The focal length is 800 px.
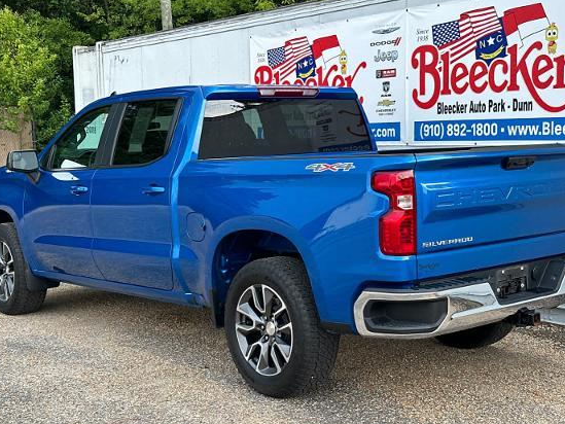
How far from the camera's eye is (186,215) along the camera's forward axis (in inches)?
201

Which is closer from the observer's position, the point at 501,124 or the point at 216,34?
the point at 501,124

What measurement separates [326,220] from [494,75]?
3.22 meters

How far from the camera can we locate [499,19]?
21.7ft

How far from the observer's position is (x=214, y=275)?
4.98 metres

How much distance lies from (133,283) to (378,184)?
2.35m

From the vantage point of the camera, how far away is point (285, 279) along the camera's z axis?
177 inches

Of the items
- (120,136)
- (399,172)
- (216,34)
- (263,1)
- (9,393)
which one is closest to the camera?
(399,172)

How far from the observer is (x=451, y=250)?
4060 mm

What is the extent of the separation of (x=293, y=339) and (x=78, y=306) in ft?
10.9

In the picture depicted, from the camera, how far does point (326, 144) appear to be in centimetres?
580

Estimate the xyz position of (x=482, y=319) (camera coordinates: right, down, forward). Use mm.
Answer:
(1035, 557, 4160)

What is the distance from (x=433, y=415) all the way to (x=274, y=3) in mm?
19258

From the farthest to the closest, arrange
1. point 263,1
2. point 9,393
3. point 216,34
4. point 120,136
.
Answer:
1. point 263,1
2. point 216,34
3. point 120,136
4. point 9,393

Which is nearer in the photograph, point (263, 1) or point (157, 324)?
point (157, 324)

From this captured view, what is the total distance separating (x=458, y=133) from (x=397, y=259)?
3.41 meters

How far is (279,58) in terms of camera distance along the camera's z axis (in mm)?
8870

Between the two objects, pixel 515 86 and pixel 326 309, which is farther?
pixel 515 86

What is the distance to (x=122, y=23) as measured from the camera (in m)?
23.2

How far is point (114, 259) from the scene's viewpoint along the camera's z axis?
5680mm

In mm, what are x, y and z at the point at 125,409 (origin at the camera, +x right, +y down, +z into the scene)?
(-892, 1116, 4553)

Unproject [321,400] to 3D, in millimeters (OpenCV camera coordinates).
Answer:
(228, 1102, 4683)

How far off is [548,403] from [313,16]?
5016 millimetres
